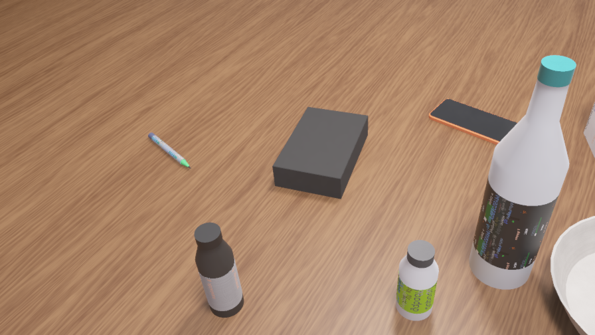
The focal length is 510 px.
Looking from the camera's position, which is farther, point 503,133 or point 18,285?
point 503,133

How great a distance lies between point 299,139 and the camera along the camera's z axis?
2.757ft

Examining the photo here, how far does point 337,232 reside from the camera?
73.8cm

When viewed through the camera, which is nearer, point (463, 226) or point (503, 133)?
point (463, 226)

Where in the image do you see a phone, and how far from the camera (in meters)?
(472, 121), 0.902 meters

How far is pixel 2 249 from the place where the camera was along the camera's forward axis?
0.761m

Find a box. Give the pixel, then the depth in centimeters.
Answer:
(321, 152), 81.0 centimeters

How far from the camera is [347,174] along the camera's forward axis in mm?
802

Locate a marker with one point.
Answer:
(168, 149)

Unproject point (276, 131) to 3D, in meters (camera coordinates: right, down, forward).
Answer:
(-0.038, -0.066, 0.935)

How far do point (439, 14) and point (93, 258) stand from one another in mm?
968

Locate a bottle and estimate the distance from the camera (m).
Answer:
(218, 271), 0.585 m

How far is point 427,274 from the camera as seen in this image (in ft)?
1.874

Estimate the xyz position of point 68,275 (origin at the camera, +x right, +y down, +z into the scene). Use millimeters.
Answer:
(-321, 151, 714)

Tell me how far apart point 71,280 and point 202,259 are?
0.247 meters

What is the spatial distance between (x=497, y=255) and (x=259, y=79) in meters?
0.637

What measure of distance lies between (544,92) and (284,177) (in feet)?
1.363

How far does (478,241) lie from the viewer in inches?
24.94

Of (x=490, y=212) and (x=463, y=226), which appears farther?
(x=463, y=226)

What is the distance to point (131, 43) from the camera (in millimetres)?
1251

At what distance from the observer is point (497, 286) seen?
25.38 inches
